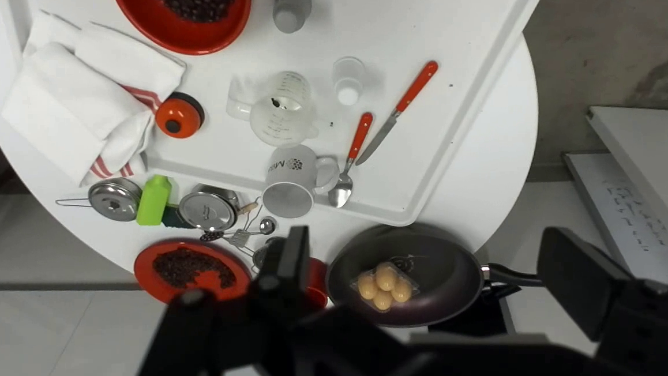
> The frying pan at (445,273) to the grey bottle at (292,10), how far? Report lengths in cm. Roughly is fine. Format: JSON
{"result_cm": 63}
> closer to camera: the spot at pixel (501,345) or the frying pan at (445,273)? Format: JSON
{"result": "spot at pixel (501,345)"}
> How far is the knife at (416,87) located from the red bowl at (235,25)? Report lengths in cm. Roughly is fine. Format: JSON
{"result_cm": 26}
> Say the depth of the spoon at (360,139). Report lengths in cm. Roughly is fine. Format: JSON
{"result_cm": 67}
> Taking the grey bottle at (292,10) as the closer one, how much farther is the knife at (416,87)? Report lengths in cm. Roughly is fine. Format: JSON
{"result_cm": 11}
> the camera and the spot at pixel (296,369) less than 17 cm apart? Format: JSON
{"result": true}
